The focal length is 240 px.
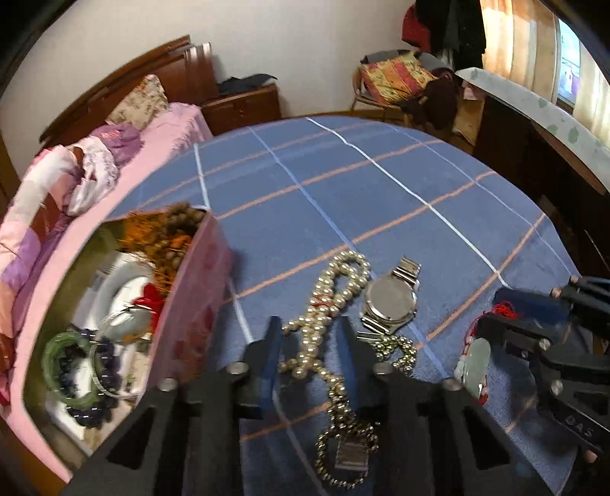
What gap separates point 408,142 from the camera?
0.864ft

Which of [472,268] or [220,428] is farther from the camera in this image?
[472,268]

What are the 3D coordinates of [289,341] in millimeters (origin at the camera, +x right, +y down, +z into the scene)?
(-11, 46, 135)

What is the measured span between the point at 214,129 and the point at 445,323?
1732 millimetres

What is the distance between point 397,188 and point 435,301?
0.402ft

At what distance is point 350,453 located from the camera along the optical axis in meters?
0.08

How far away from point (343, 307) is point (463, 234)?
0.13 metres

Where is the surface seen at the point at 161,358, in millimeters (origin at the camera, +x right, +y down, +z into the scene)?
(-67, 43, 86)

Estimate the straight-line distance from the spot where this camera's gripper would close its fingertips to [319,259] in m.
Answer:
0.06

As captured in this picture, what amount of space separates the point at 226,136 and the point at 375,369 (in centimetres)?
37.1

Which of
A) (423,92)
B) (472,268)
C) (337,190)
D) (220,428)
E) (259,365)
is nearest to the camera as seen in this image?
(220,428)

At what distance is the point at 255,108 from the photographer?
1.32 metres

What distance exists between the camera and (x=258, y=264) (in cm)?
17.2

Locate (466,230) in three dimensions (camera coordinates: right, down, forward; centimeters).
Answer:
(13.9, -2.9, 17.1)

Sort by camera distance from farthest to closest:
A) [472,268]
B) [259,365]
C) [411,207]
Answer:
1. [411,207]
2. [472,268]
3. [259,365]

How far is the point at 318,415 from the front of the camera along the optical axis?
0.11m

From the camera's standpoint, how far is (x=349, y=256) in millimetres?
161

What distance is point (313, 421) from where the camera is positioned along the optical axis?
0.10 meters

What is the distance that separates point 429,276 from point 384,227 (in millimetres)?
54

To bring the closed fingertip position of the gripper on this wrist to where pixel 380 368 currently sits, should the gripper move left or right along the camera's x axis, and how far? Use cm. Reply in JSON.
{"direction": "right", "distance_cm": 2.7}

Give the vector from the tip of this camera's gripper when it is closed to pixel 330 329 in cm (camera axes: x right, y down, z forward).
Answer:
(1.4, 0.5, 0.7)

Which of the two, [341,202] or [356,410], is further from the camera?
[341,202]

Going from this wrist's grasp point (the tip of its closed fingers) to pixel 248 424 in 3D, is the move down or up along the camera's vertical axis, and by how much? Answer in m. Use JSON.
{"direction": "down", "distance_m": 0.054}

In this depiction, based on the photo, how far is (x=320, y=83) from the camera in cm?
159.0

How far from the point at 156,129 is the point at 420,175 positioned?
1497mm

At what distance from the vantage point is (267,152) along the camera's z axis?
0.27m
